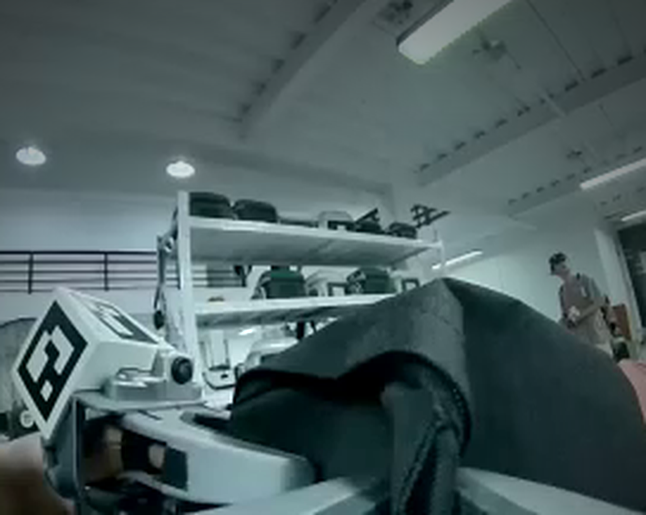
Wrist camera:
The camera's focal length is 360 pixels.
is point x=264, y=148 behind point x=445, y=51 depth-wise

Yes

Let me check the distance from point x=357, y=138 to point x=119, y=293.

~2.6 m

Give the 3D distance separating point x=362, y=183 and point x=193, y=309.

~2.3 m

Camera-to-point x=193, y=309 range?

~1.8 m

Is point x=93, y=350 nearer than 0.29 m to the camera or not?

Yes

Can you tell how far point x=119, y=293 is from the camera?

~3.3 m

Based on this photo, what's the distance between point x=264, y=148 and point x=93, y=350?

~3.2 m

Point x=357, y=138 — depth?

~3.3 m

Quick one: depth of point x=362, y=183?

~3.6 m

